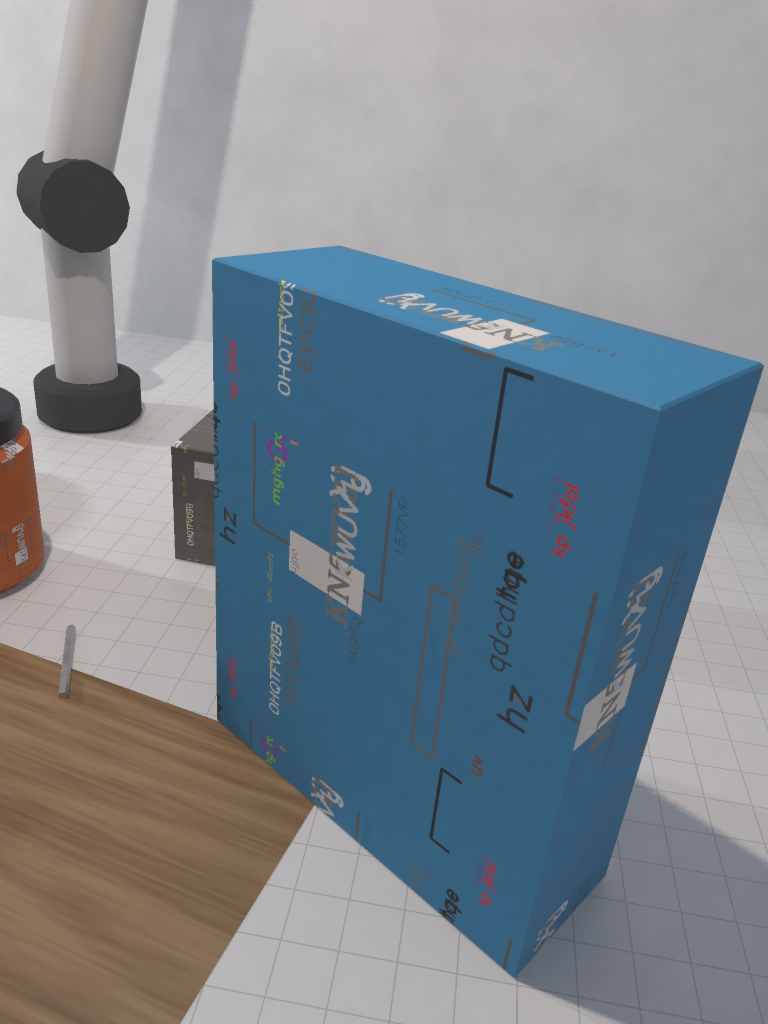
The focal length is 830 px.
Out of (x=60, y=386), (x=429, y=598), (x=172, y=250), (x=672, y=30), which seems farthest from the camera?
(x=172, y=250)

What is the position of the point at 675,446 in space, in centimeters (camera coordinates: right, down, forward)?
(6.9, -1.6, 19.7)

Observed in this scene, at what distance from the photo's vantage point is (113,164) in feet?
1.904

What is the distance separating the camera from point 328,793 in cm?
32.4

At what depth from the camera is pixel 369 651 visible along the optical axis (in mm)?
279

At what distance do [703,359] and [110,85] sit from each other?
1.602 feet

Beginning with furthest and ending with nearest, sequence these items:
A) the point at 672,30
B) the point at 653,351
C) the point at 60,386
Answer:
the point at 672,30, the point at 60,386, the point at 653,351

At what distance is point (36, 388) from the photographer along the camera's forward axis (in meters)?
0.627

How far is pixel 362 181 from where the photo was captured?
76.8 cm

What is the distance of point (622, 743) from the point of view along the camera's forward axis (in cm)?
26.2

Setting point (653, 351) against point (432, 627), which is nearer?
point (653, 351)

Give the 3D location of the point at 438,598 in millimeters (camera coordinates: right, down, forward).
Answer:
(16, 26, 248)

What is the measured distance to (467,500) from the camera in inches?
9.01

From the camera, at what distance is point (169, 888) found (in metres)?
0.295

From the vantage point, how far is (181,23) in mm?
730

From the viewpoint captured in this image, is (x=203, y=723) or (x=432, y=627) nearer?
(x=432, y=627)

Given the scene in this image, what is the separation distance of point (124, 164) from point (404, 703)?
699mm

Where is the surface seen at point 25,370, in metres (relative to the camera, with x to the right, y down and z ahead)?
(-0.321, -0.127, 0.742)

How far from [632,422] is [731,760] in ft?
0.833

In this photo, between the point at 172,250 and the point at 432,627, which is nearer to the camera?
the point at 432,627

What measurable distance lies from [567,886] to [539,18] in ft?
2.227

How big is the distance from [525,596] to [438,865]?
0.392 ft

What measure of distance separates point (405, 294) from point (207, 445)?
229mm
